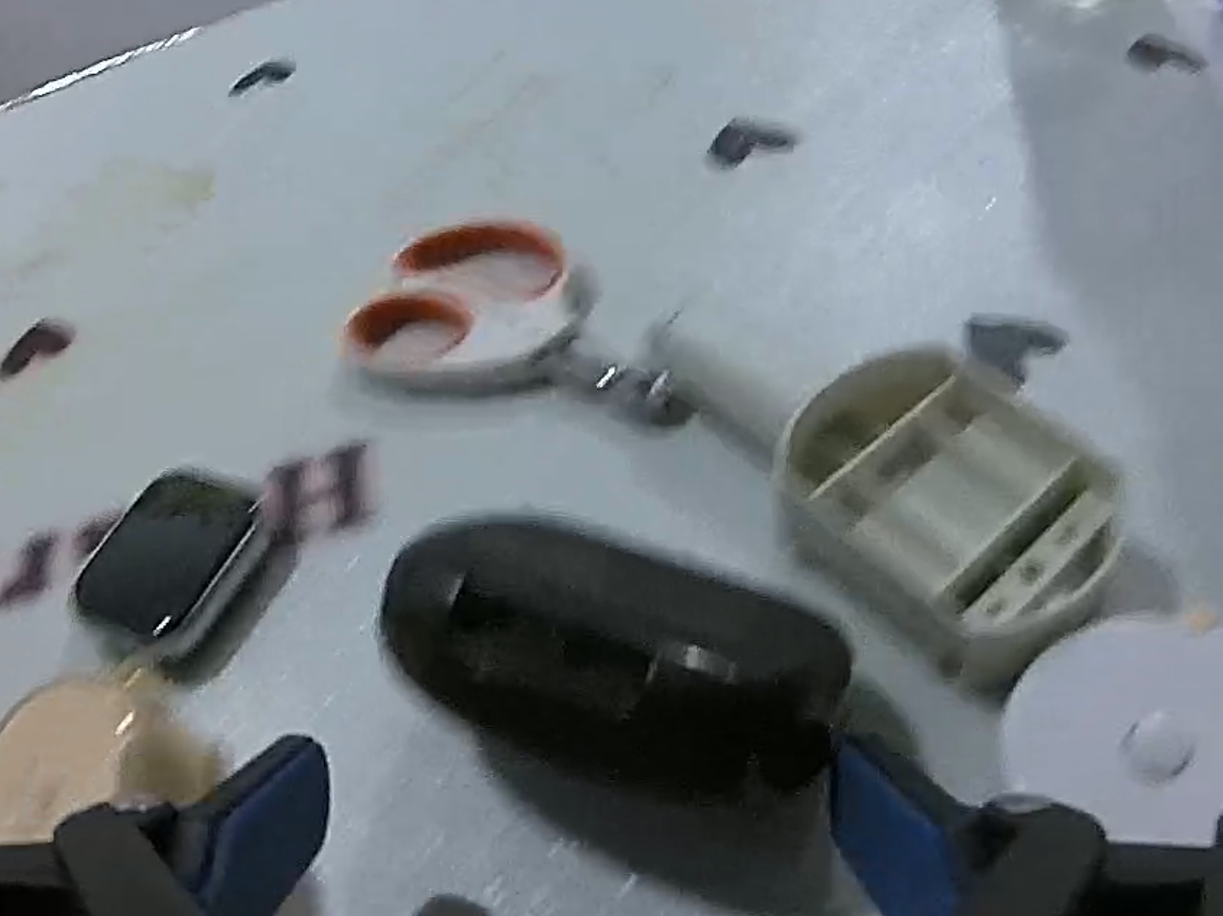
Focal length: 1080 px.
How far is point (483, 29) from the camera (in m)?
0.408
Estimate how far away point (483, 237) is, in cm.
28.9
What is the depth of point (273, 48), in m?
0.442
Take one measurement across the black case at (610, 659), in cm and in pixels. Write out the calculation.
True span ≈ 3.3 cm
Edges: (575, 766), (648, 548)
Span in the image = √((648 - 575)² + (766 - 548)²) = 230 px
